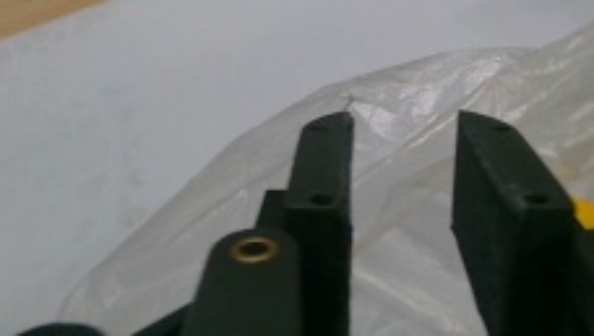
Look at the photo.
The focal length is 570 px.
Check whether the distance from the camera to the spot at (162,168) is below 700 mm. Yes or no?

Yes.

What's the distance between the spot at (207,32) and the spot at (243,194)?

About 132 mm.

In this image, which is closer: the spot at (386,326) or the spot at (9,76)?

The spot at (386,326).

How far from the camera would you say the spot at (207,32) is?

About 355 mm.

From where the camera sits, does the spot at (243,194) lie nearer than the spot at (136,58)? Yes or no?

Yes.

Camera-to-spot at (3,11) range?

About 424 mm.

